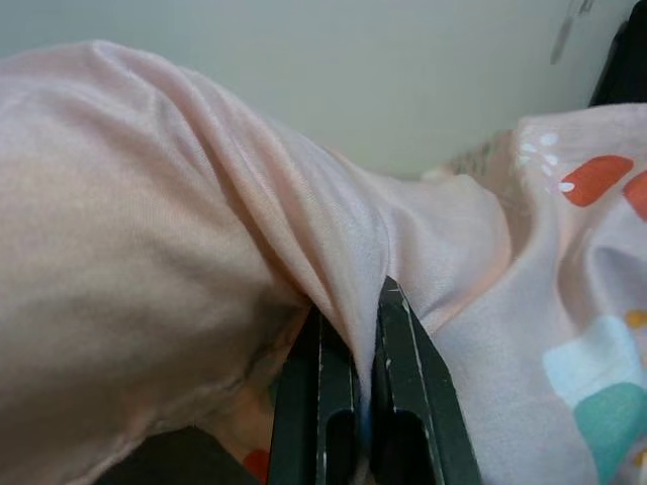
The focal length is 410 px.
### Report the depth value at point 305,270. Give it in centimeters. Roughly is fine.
8cm

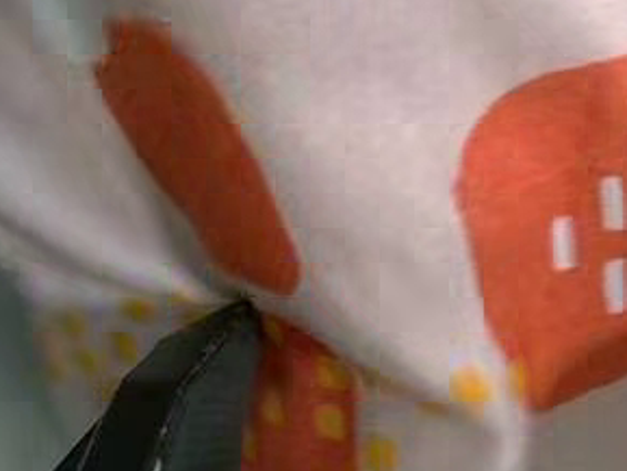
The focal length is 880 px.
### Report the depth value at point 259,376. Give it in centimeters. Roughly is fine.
10cm

